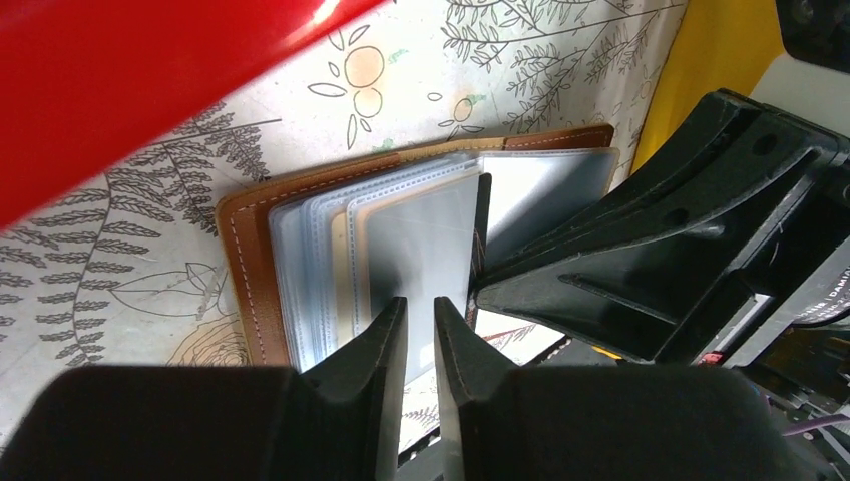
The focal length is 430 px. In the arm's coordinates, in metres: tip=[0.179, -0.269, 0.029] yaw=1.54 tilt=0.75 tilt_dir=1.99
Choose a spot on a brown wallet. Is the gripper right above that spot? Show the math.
Brown wallet: pixel (243, 207)
Spot straight below the gripper: (405, 287)
Error right in the picture: about -0.045 m
Error up in the picture: about 0.044 m
Picture right, in the arm's axes = (cos(yaw), sin(yaw)) = (cos(1.54), sin(1.54)) = (0.031, 1.000)
Picture up, in the arm's axes = (-sin(yaw), cos(yaw)) = (-1.000, 0.031)
Move = error right * picture right + error up * picture up = -0.045 * (0.031, 1.000) + 0.044 * (-1.000, 0.031) = (-0.045, -0.044) m
Goal = tip + move = (0.179, -0.269) + (-0.045, -0.044) = (0.134, -0.313) m
Length of the move = sqrt((-0.045)^2 + (-0.044)^2) = 0.063 m
Lined up (within 0.02 m)? 0.063 >= 0.02, so no
